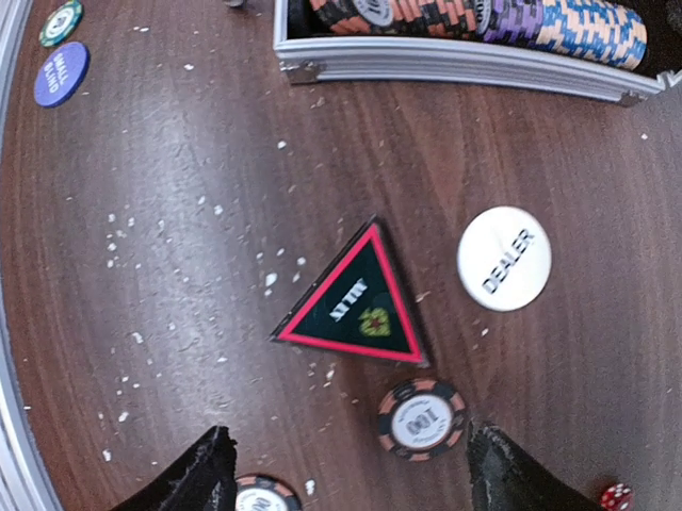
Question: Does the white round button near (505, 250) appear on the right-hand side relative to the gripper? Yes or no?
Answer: yes

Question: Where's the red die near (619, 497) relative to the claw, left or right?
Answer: right

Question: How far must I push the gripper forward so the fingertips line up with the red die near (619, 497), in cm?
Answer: 0.6 cm

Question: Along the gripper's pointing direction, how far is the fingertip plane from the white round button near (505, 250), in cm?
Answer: 7.9 cm

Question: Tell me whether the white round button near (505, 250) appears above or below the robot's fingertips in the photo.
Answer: above

